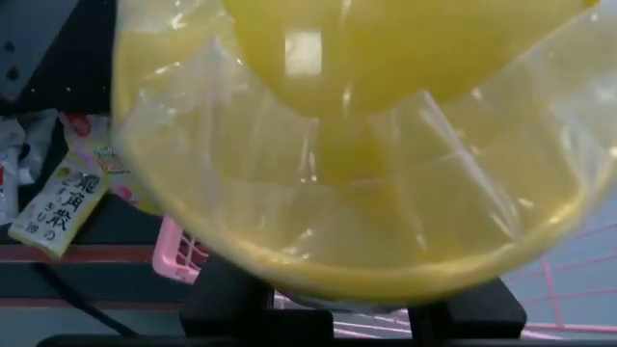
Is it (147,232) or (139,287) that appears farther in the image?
(139,287)

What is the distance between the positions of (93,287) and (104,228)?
19.35 inches

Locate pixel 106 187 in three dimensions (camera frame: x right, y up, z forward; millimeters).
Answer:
(-378, -23, 596)

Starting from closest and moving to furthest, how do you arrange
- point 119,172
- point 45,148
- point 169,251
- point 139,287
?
point 169,251 → point 119,172 → point 45,148 → point 139,287

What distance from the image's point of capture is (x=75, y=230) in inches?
21.86

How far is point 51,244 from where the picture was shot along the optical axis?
0.546 meters

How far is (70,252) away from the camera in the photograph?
0.571 metres

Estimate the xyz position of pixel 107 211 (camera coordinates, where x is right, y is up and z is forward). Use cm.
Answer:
(-37.7, -6.8, 59.7)

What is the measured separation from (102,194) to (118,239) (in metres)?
0.091

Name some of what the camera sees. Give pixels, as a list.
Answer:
- yellow lid (366, 145)

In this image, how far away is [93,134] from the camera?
0.457 metres

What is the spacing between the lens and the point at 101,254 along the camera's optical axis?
0.567 metres

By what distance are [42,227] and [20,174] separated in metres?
0.131

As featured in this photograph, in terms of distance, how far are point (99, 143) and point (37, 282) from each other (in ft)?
2.608

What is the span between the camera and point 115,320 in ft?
3.045

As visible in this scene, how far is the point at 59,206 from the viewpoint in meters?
0.580

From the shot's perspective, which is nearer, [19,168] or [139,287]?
[19,168]

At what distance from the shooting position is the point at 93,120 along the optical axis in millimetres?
450
